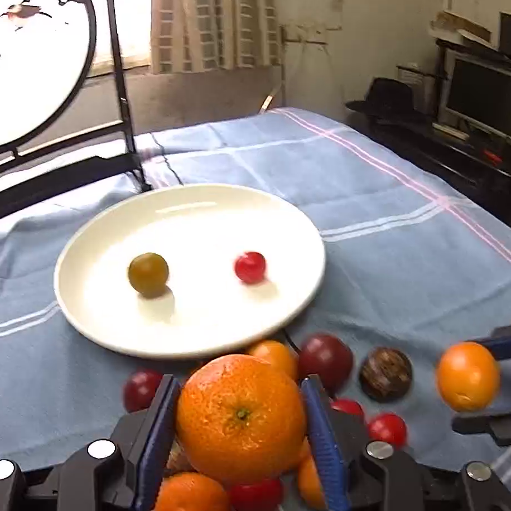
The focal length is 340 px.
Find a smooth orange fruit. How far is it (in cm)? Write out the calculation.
Location: (239, 410)
Endpoints: (179, 395), (301, 445)
Size in pixels = sqrt((301 - 179)^2 + (445 - 395)^2) = 132 px
True size: about 4.1 cm
Distance = focal length * true size / size in pixels = 340 * 4.1 / 132 = 10.6 cm
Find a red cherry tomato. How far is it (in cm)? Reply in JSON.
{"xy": [258, 500], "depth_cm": 16.4}
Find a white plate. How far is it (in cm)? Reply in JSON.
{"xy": [199, 226], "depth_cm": 38.8}
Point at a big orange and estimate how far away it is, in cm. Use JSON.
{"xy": [466, 370], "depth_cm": 13.3}
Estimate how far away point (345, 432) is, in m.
0.086
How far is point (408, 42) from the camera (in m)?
1.094
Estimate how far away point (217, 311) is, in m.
0.293
